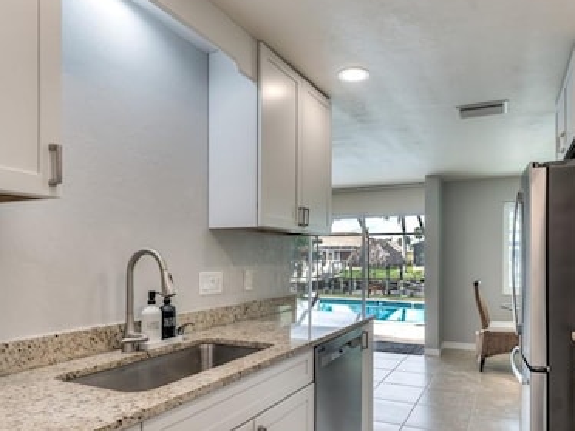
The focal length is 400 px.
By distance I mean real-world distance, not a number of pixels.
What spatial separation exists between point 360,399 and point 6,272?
1861 millimetres

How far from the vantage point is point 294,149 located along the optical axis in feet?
8.22

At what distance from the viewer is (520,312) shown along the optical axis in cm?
222

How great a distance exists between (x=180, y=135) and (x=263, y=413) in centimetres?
140

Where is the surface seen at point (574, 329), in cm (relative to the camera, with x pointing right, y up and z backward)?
(146, -58, -181)

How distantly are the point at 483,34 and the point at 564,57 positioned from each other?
598 millimetres

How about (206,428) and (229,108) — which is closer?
(206,428)

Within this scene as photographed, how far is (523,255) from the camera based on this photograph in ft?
6.79

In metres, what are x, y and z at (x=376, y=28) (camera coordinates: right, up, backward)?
(0.45, 0.91, -2.05)

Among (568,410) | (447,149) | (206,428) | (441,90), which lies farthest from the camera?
(447,149)

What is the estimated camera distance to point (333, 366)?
200 cm

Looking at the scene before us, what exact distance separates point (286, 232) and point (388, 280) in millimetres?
5130

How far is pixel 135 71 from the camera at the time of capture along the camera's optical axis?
6.39 feet

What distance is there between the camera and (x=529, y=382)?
191cm

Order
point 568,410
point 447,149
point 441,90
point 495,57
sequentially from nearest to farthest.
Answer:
1. point 568,410
2. point 495,57
3. point 441,90
4. point 447,149

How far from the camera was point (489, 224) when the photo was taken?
534 cm

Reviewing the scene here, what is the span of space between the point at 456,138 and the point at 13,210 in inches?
135

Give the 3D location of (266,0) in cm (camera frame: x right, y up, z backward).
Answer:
(-7, 94, -194)

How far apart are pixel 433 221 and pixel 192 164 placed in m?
3.99

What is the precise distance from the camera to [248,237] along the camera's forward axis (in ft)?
8.46

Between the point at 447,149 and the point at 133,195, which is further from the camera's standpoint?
the point at 447,149

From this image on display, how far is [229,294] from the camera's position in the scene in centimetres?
237
